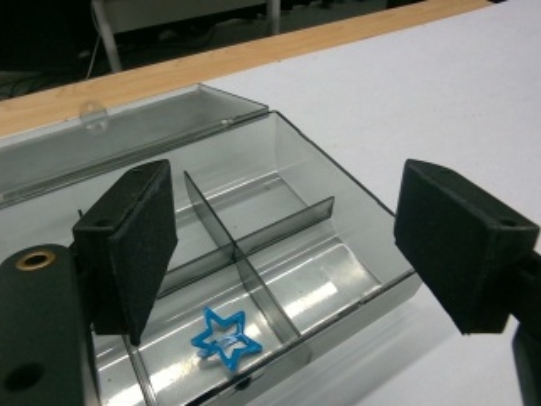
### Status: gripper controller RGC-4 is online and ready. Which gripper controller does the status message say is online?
RGC-4

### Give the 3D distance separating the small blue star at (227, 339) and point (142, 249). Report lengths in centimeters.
9.6

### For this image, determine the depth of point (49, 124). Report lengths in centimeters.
30.9

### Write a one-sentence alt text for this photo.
Two black gripper fingers reach over an open, see-through divided box holding a small blue star.

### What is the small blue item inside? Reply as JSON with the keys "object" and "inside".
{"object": "blue star", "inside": "clear divided box"}

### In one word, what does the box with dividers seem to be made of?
Plastic

